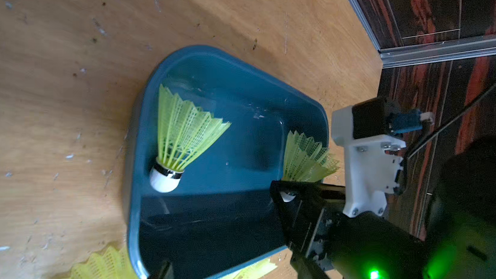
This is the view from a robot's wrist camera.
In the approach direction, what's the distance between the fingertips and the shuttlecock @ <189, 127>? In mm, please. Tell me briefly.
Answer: 86 millimeters or so.
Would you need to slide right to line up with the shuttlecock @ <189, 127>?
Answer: no
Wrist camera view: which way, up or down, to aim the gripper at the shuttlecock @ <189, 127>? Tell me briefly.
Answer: The gripper should go up.
